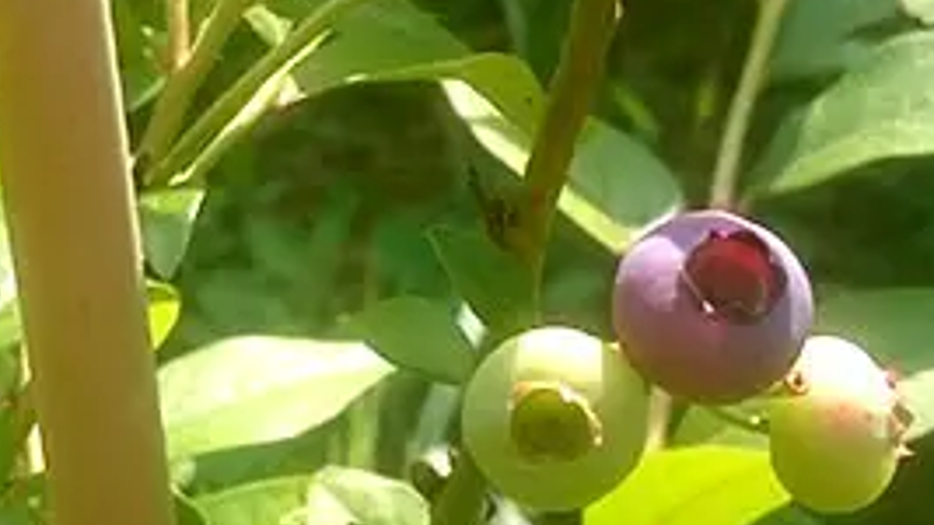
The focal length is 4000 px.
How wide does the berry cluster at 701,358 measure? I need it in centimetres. 3.2 centimeters
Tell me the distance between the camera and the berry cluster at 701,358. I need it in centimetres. 31.0 centimeters
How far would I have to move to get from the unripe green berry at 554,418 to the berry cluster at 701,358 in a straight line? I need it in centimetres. 1.3 centimeters
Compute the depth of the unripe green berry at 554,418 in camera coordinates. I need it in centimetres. 30.8 centimeters
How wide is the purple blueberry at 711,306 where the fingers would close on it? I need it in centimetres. 1.5 centimeters
